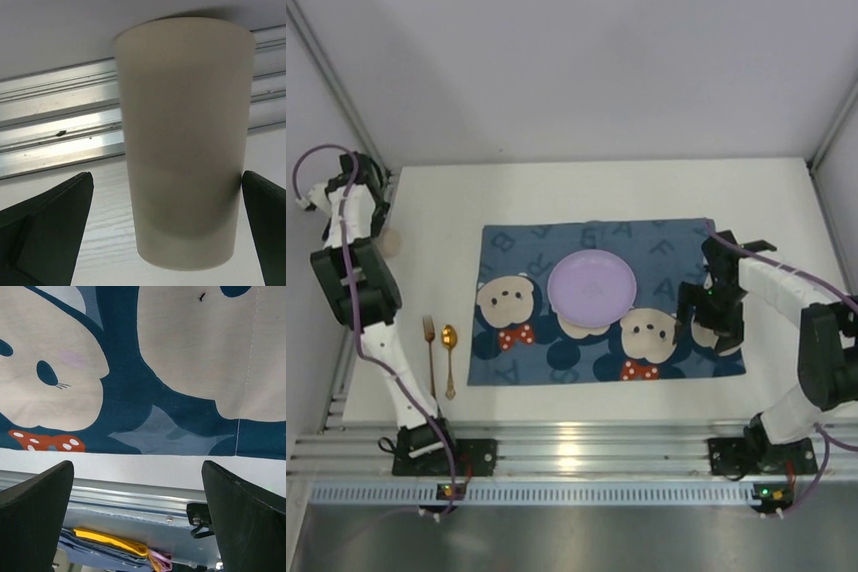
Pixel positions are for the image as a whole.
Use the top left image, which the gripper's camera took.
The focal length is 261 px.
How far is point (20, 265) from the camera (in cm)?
7.8
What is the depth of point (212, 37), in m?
0.12
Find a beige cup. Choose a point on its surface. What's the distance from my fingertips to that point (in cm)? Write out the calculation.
Where the fingertips would meet: at (166, 178), depth ≈ 14.9 cm
Beige cup: at (181, 137), depth ≈ 12.4 cm
Ahead = object depth - fingertip depth = 12.4 - 14.9 = -2.5 cm
Right of the fingertips ≈ 0.7 cm
Down from the fingertips ≈ -2.2 cm
Distance = √(ahead² + right² + down²) = √((-2.5)² + 0.7² + (-2.2)²) = 3.4 cm
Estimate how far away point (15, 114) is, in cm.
20.6
